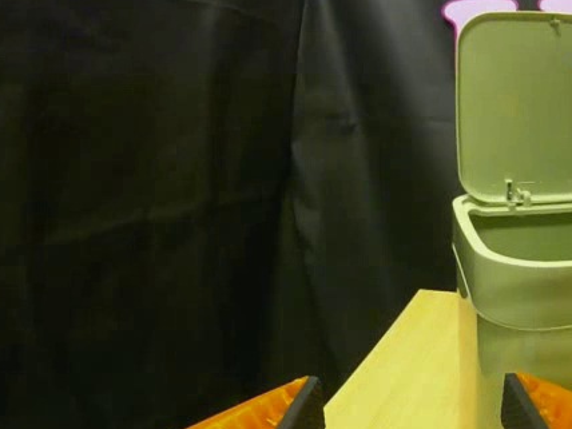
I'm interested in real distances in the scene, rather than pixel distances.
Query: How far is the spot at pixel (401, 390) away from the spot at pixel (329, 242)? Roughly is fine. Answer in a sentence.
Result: The real-world distance between the spot at pixel (401, 390) and the spot at pixel (329, 242) is approximately 60 cm.
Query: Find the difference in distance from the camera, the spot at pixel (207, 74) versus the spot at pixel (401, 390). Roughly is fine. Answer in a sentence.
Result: Subtracting the depth of the spot at pixel (401, 390) from that of the spot at pixel (207, 74) gives 24 cm.
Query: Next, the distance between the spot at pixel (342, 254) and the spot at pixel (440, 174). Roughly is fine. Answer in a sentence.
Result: Between the spot at pixel (342, 254) and the spot at pixel (440, 174), the distance is 34 cm.
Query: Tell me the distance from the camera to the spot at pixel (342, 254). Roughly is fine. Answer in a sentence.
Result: The depth of the spot at pixel (342, 254) is 105 cm.
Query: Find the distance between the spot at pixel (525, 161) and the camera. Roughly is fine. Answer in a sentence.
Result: Judging by eye, the spot at pixel (525, 161) is 36 cm from the camera.
